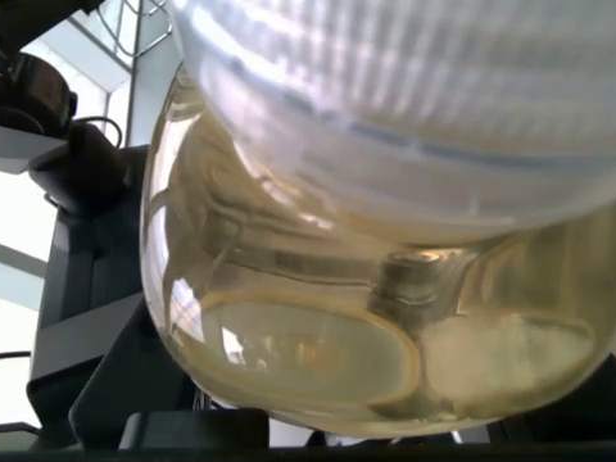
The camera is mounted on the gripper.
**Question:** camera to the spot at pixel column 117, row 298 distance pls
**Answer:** Close to 38.7 cm.

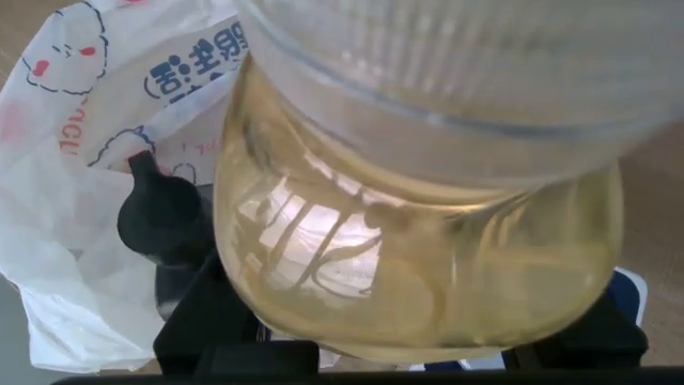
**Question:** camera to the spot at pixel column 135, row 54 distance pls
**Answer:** Close to 26.4 cm.

